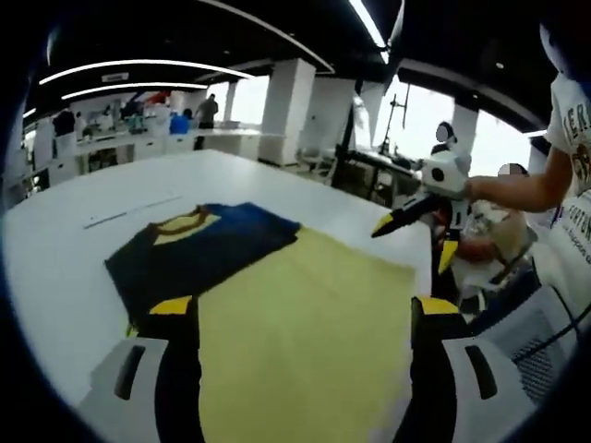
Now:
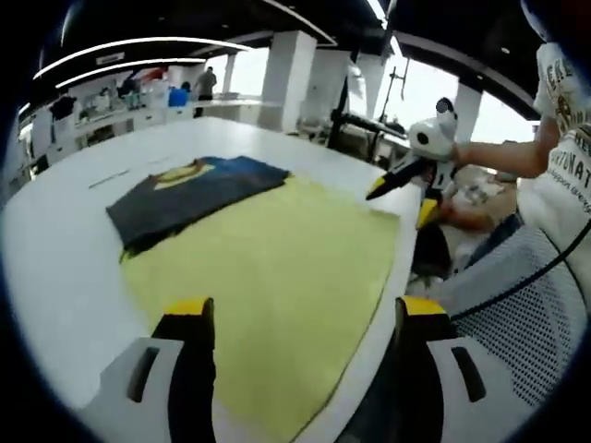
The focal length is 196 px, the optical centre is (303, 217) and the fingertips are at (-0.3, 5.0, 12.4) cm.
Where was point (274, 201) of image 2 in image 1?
[288, 264]
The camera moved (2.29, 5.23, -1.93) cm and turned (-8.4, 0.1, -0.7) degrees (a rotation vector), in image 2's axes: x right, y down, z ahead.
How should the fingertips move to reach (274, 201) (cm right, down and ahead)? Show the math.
Match in image 1: (288, 264)
Lens distortion: small
Corrected for the turn = (288, 264) rotated by (8.4, -0.1, 0.7) degrees = (288, 234)
Disparity in y = 234 - 201 = 33 px
Pixels from centre = 234 - 217 = 17 px
Depth = (focal length * move down - pixels from centre * move ahead) / disparity = (196 * 5.23 - 17 * (-1.93)) / 33 = (1025.08 - (-32.81)) / 33 = 1057.89 / 33 = 32.1 cm
Right of the camera = (x - centre x) * depth / focal length = (274 - 303) * 32.1 / 196 = -4.7 cm
Down from the camera = (y - centre y) * depth / focal length = (201 - 217) * 32.1 / 196 = -2.6 cm
From the fingertips = (right, down, depth) - fingertips = (-4.7, -2.6, 32.1) - (-0.3, 5.0, 12.4) = (-4.4, -7.6, 19.7) cm
Between the fingers? no
